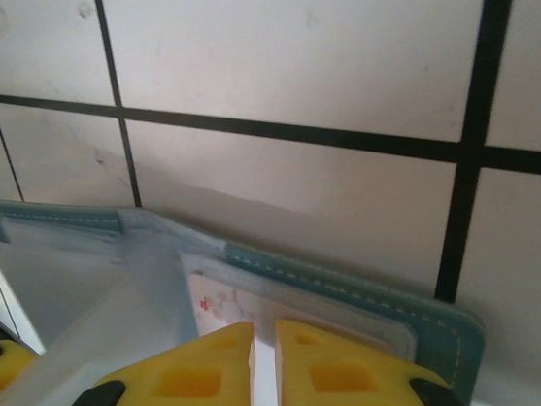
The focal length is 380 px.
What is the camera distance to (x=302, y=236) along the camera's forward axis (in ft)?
0.32

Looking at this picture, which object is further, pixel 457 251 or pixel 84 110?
pixel 84 110

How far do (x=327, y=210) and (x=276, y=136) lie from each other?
2.1 centimetres

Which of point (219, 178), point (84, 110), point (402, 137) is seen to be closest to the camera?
point (402, 137)

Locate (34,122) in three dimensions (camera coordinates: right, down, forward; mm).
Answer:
(-99, -34, 155)

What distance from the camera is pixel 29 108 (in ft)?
0.50

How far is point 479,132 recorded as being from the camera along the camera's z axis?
0.07 metres

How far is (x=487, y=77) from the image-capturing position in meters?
0.06

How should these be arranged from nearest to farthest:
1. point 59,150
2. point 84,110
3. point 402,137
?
point 402,137 < point 84,110 < point 59,150

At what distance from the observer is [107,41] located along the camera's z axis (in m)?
0.11

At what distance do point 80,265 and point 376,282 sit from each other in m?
0.09

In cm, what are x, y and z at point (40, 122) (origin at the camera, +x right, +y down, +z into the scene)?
(-9.4, -3.3, 15.2)

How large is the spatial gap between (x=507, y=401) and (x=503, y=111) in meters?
0.06

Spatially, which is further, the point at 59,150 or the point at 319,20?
the point at 59,150

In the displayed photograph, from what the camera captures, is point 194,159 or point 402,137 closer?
point 402,137

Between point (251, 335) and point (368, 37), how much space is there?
64 mm

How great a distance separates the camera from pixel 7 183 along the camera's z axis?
7.76 inches

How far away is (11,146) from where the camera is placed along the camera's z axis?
17.7 cm

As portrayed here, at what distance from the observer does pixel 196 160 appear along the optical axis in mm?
108

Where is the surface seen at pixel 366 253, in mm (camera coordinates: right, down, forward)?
(22, 12, 88)

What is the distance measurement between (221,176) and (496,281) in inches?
2.67

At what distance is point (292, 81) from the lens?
0.269ft
